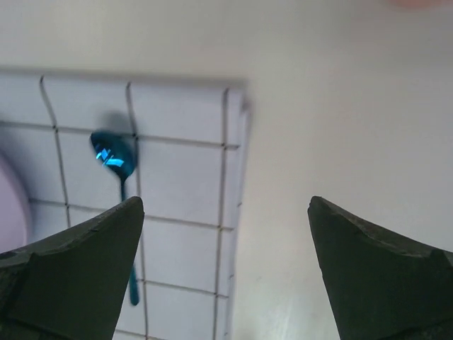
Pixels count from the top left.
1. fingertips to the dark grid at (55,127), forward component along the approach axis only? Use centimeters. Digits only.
12
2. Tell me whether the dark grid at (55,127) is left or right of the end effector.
left
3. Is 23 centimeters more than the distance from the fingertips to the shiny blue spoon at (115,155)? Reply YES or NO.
YES
